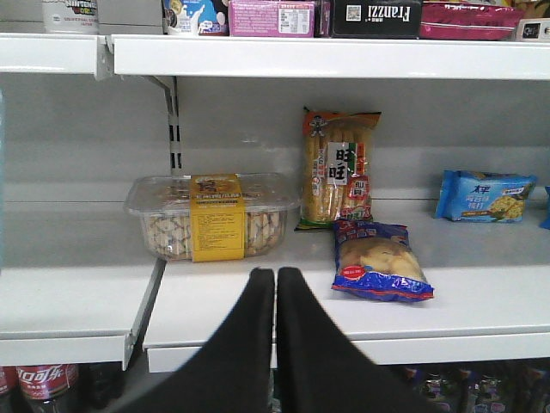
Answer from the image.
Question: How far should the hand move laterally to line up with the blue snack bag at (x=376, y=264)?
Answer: Right 133 mm

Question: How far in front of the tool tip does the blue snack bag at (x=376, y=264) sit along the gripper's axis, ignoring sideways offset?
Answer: 368 mm

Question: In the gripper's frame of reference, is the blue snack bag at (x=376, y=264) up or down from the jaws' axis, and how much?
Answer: Down 207 mm

